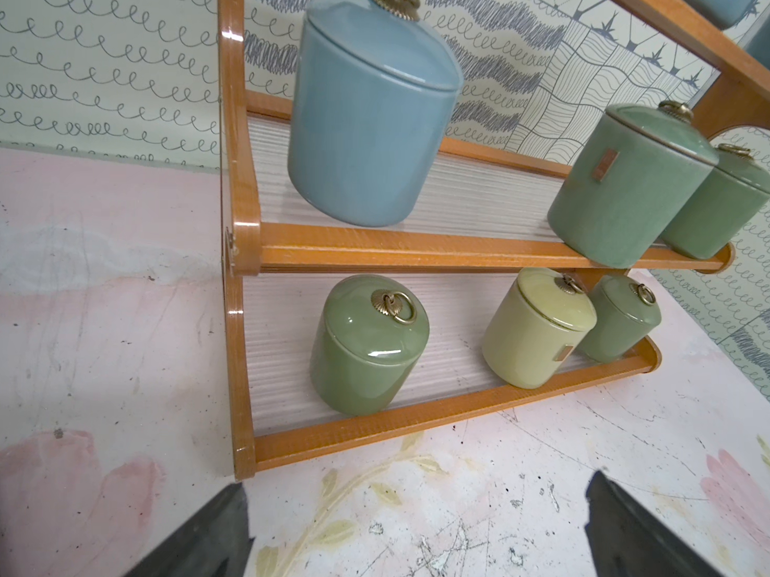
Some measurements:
What move in the plane perpendicular to the gripper's axis makes the tool tip face the light blue canister located at (380,79) head-on?
left by 0.6 inches, then up by 3.9 inches
Could you tell me how far to the left or right the bottom green canister located at (623,301) is from the fingers?
right by 8.6 inches
Range to the sage green canister located at (372,331)?
approx. 8.8 inches
Approach-axis distance from fingertips to the light blue canister located at (380,79), please.
approx. 3.9 inches
